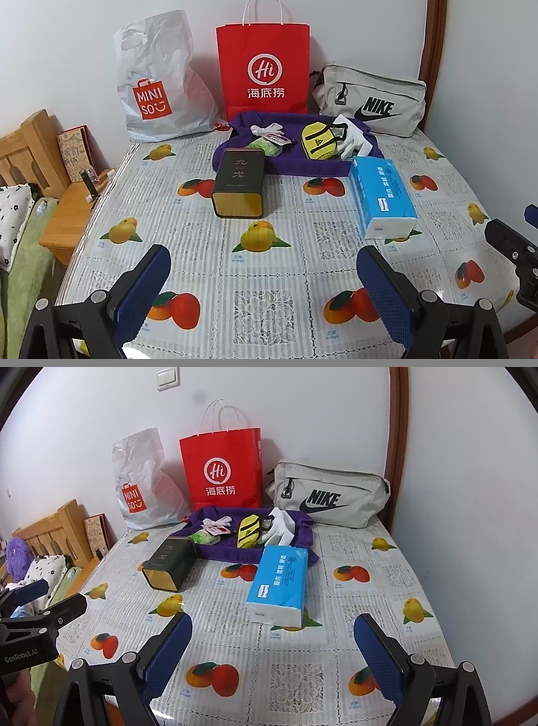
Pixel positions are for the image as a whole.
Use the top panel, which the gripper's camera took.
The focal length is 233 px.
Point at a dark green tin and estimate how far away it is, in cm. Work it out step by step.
Location: (239, 182)
Edge pixels: (215, 181), (262, 183)
Size in the image = √((262 - 215)² + (183 - 181)²) = 47 px
Actual size ≈ 7.8 cm
Distance = focal length × actual size / size in the image = 233 × 7.8 / 47 = 38.7 cm
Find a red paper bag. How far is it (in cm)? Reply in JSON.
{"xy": [263, 70], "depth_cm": 53.8}
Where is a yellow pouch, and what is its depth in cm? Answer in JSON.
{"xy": [318, 141], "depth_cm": 50.1}
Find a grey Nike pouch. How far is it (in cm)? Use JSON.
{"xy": [371, 102], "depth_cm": 56.4}
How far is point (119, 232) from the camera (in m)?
0.359
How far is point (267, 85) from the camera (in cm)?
56.5
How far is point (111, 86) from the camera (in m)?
0.612
